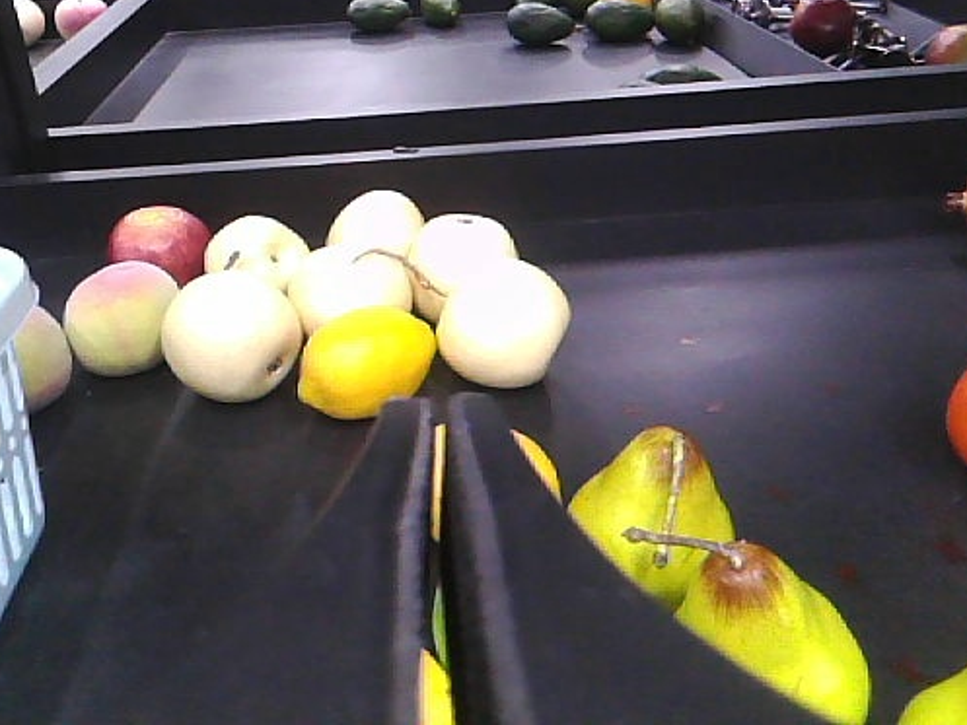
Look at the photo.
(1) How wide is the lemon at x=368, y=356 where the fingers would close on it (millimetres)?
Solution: 72 mm
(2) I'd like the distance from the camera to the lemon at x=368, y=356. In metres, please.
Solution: 0.575 m
